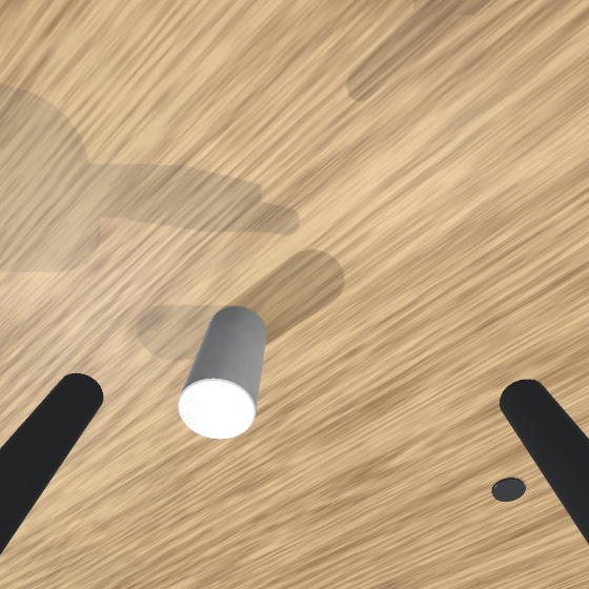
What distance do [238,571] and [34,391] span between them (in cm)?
22.4

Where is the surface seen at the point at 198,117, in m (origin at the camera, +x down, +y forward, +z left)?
(-0.083, 0.191, 0.045)

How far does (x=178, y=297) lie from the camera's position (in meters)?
0.232

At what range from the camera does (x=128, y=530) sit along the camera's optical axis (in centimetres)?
32.1

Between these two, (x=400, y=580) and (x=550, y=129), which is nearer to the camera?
(x=550, y=129)

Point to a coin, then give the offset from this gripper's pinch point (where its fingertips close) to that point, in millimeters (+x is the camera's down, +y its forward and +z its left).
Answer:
[508, 489], offset (115, 190, -153)

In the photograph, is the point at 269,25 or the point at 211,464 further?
the point at 211,464

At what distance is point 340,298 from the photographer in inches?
9.08

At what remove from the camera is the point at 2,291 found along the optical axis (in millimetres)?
232

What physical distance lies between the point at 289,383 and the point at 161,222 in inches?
4.85

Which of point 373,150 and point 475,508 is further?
point 475,508

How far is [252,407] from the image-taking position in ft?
0.586

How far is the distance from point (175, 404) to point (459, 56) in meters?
0.247

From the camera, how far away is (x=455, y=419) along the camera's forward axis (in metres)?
0.268

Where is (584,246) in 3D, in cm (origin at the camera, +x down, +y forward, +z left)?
(-2.5, 21.6, -15.4)

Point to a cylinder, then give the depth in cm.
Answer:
(225,376), 17.5 cm

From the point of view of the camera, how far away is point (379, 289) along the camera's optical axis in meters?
0.228

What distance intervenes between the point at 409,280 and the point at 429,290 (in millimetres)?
14

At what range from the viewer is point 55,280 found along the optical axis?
0.748 feet
